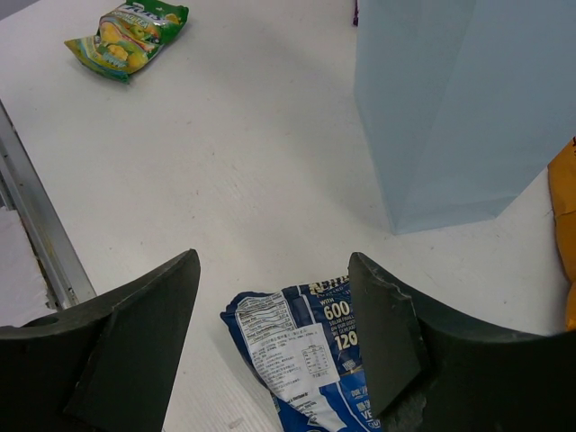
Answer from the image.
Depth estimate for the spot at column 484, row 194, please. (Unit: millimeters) 324
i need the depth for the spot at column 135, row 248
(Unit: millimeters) 404
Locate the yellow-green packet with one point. column 126, row 36
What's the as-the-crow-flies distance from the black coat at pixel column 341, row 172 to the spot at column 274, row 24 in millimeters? not visible
